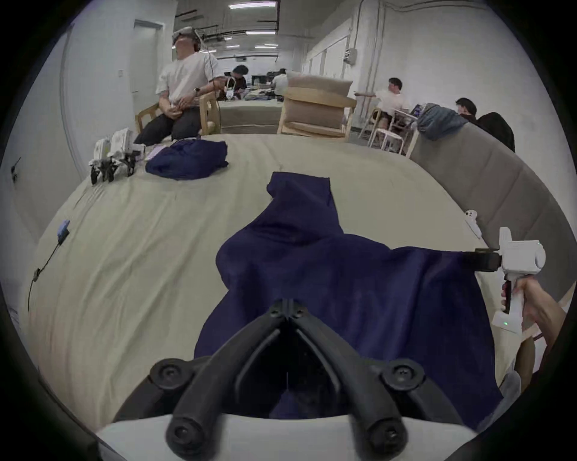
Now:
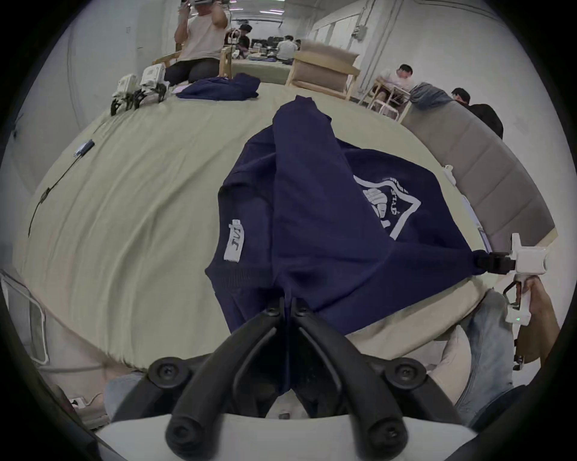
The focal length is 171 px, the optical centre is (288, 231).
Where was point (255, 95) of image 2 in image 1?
[224, 165]
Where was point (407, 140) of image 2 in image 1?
[422, 186]
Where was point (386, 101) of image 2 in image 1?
[388, 127]
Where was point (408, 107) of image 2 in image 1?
[415, 137]
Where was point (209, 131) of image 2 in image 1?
[150, 256]
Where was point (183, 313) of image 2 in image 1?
out of view
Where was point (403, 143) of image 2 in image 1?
[418, 197]
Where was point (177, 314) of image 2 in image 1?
out of view
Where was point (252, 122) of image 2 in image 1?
[202, 230]
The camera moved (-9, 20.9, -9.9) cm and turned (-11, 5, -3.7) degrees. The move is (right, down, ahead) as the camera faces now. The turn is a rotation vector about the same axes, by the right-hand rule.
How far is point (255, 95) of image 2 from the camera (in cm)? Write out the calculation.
Same point in image 1: (224, 165)
Lens distortion: too large to triangulate
Depth by eye ≈ 49.2 cm
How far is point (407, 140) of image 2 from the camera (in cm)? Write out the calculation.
Same point in image 1: (422, 186)
Lens distortion: too large to triangulate
Depth by eye ≈ 65.5 cm
